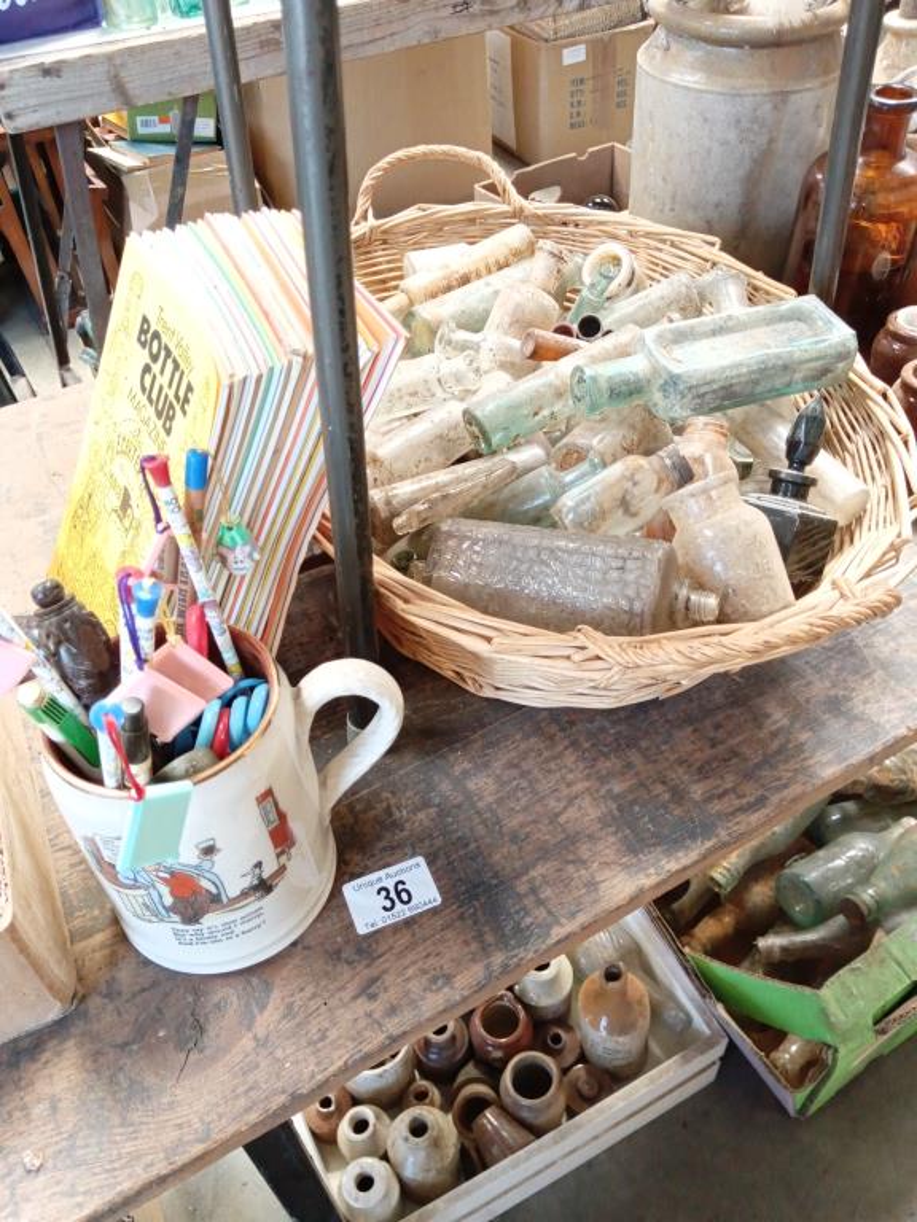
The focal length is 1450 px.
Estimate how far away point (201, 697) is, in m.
0.60
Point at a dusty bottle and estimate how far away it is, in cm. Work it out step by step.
Location: (565, 579)
Edge pixels: (429, 554), (715, 605)
Span in pixels = √((715 - 429)² + (605 - 554)²) = 291 px
Real span ≈ 15.3 cm
Distance from the camera = focal length × real span / span in pixels = 1450 × 15.3 / 291 = 76.2 cm
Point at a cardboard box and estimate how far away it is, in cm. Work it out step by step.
Location: (389, 123)
Edge pixels: (252, 151), (487, 101)
Span in pixels = √((487 - 252)² + (151 - 101)²) = 240 px
Real span ≈ 32.3 cm
Distance from the camera = focal length × real span / span in pixels = 1450 × 32.3 / 240 = 195.1 cm
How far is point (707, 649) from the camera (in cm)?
68.9
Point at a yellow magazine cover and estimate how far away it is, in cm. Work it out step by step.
Location: (134, 425)
Edge pixels: (89, 607), (159, 237)
Span in pixels = √((159 - 89)² + (607 - 237)²) = 377 px
Real span ≈ 18.8 cm
Distance from the camera = focal length × real span / span in pixels = 1450 × 18.8 / 377 = 72.3 cm
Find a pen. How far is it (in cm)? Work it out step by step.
Location: (193, 560)
Edge pixels: (152, 457), (238, 678)
Span in pixels = √((238 - 152)² + (678 - 457)²) = 237 px
Real span ≈ 10.0 cm
Distance from the camera = focal length × real span / span in pixels = 1450 × 10.0 / 237 = 61.2 cm
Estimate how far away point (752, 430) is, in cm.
90.4
